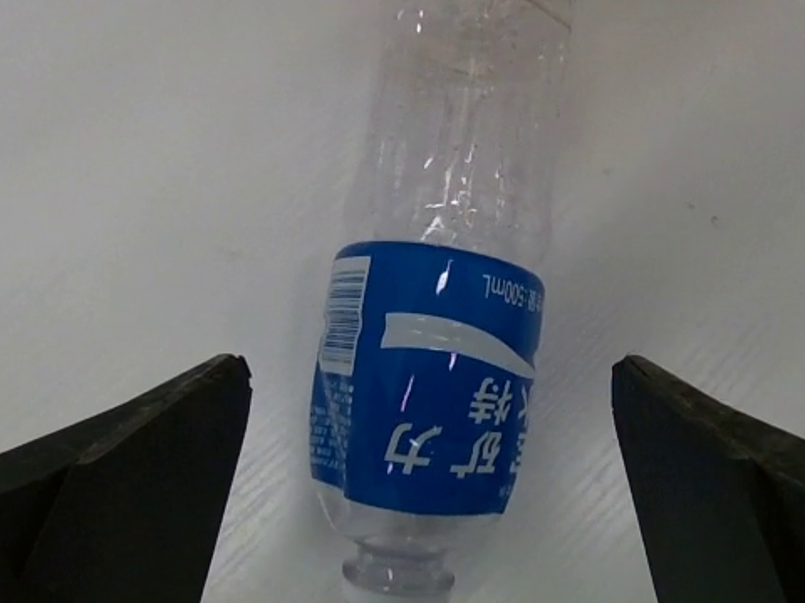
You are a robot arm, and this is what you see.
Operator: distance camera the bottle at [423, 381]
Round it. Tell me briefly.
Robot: Estimated at 0.17 metres.
